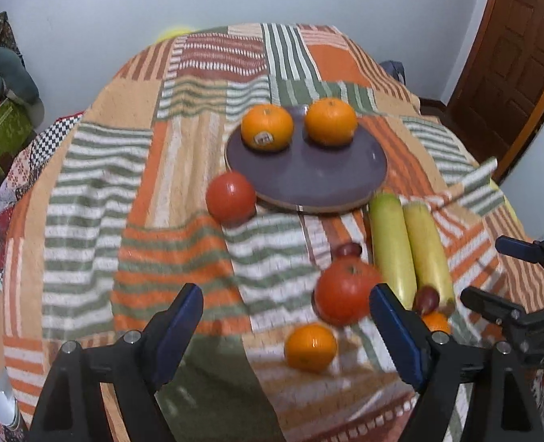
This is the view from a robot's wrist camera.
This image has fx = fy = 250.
What's the z-distance of the purple plate at pixel <319, 179> from the camera (cm)?
Answer:
roughly 26.6 cm
How far is point <187, 273> from where the picture was taken (cm)?
Answer:
roughly 20.6 cm
How much distance separates the camera from point <123, 193> (cm)?
Answer:
roughly 24.8 cm
Is the small orange at pixel <310, 346> nearer than 6 cm to the camera or not? Write 1 for yes and 0 for no.
Answer:
0
Which object has the greater depth, point <379, 151> or point <443, 139>?
Answer:
point <443, 139>
I'd like the distance from the camera to point <180, 52>. [cm]
Answer:
roughly 37.6 cm
What is the distance between the purple plate at pixel <319, 179> and point <303, 36>, measured point to point (cm)?
Answer:
roughly 48.7 cm
